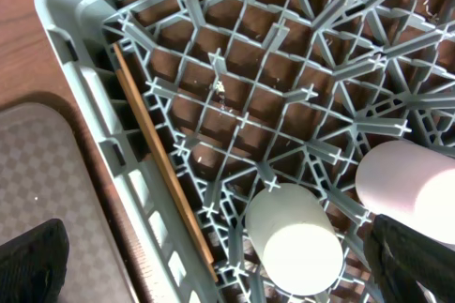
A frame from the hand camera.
### How far is the grey rack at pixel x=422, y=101 from where the picture was taken? A rough figure will do. Reply in plain English.
28 cm, roughly.

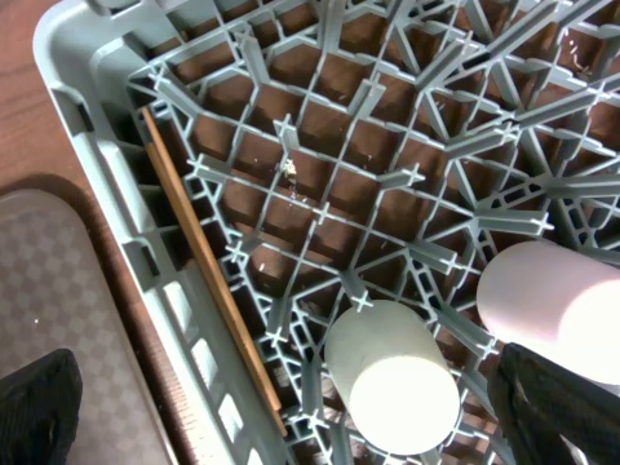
### How far is the white cup at pixel x=384, y=359 from where the picture was taken? A rough figure will do. Reply in plain English.
22 cm, roughly.

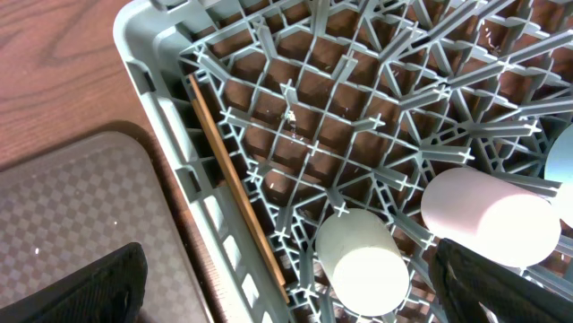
### How far is the white cup at pixel x=356, y=249 from where the picture was taken? A rough figure will do. Reply in plain English.
22 cm, roughly.

